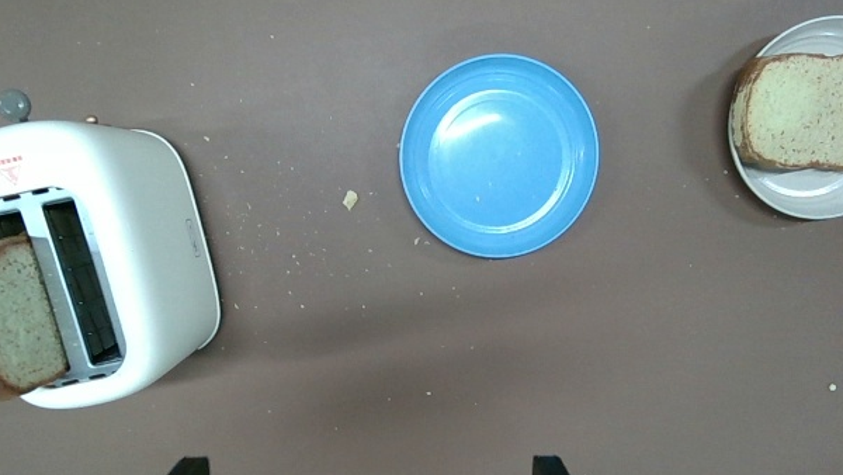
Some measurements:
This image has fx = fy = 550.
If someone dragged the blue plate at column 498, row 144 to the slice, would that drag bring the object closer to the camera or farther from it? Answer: closer
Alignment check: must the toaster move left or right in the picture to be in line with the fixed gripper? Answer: right
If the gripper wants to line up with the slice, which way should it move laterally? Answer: left
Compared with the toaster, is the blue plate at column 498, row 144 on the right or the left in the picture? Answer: right
